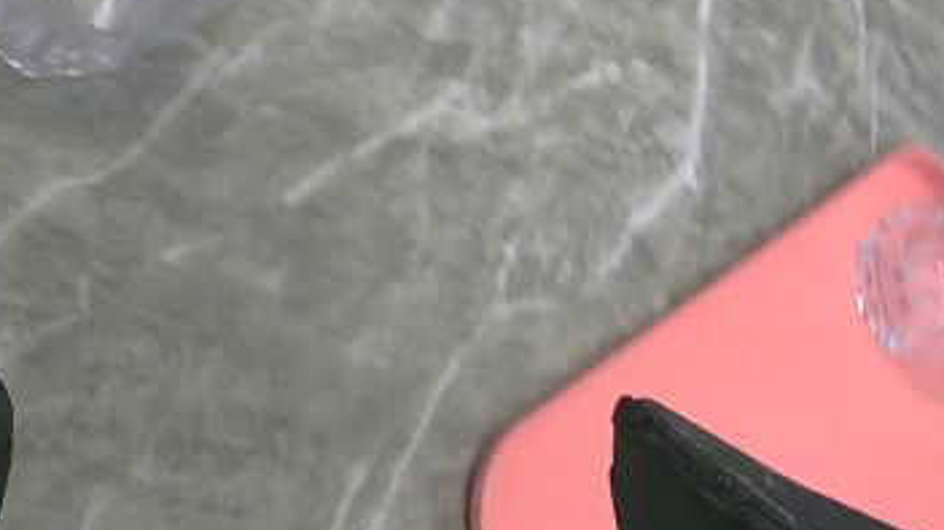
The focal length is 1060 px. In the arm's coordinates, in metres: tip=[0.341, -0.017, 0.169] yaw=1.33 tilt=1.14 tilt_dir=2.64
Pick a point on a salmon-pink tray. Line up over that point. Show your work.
Salmon-pink tray: at (767, 361)
Going straight down, the gripper lands at: (46, 450)
Error right in the picture ≈ 0.277 m
Error up in the picture ≈ 0.043 m
Picture right, in the arm's axes = (cos(yaw), sin(yaw)) = (cos(1.33), sin(1.33)) = (0.238, 0.971)
Picture up, in the arm's axes = (-sin(yaw), cos(yaw)) = (-0.971, 0.238)
Move = error right · picture right + error up · picture up = 0.277 · (0.238, 0.971) + 0.043 · (-0.971, 0.238) = (0.024, 0.279) m
New position = tip + move = (0.341, -0.017) + (0.024, 0.279) = (0.365, 0.262) m
Length of the move = √(0.024² + 0.279²) = 0.280 m
Lined up before moving (within 0.02 m)? 0.280 ≥ 0.02, so no
